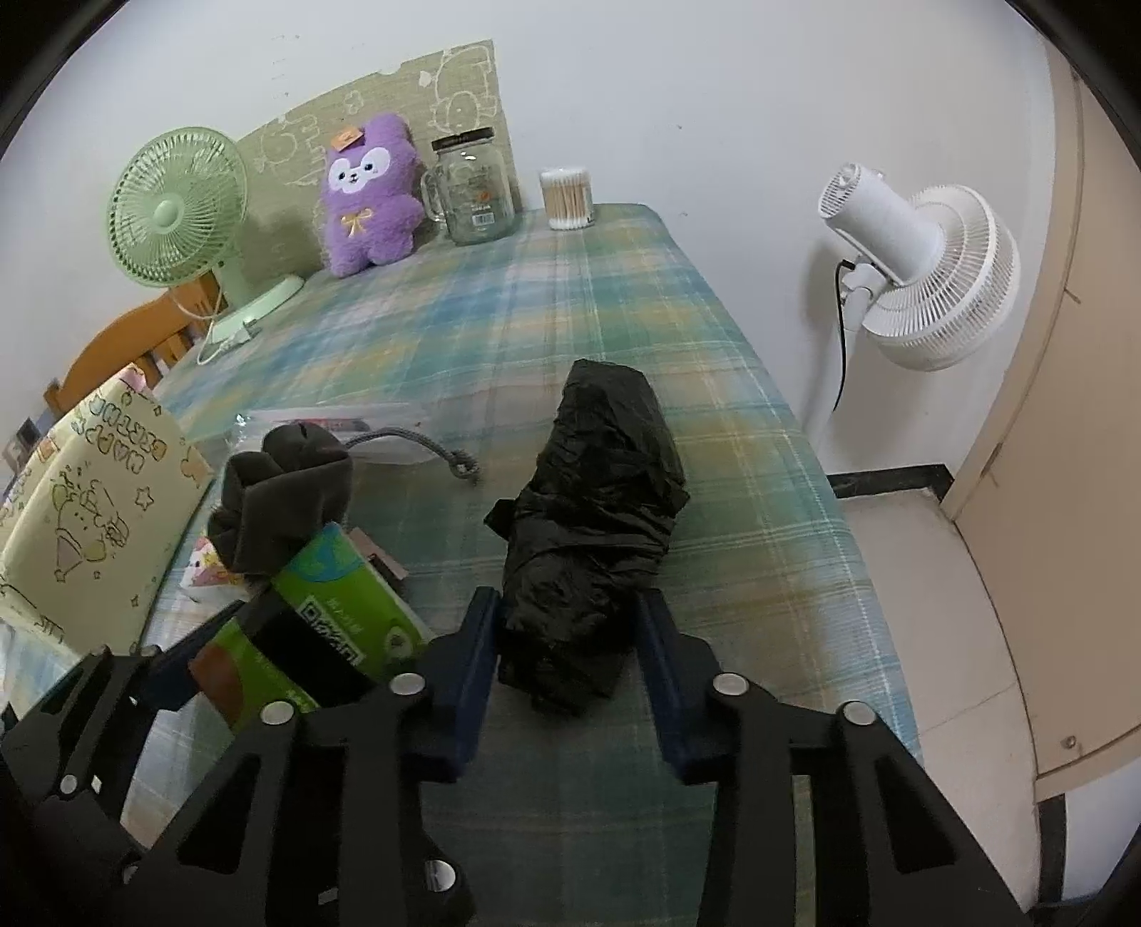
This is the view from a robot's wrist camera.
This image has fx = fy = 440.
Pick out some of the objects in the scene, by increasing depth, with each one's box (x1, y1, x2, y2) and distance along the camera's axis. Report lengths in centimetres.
green box: [271, 523, 434, 681]; 10.9 cm
glass mason jar: [421, 127, 516, 245]; 40.1 cm
cotton swab container: [540, 168, 594, 230]; 40.7 cm
purple plush toy: [322, 113, 424, 277]; 42.0 cm

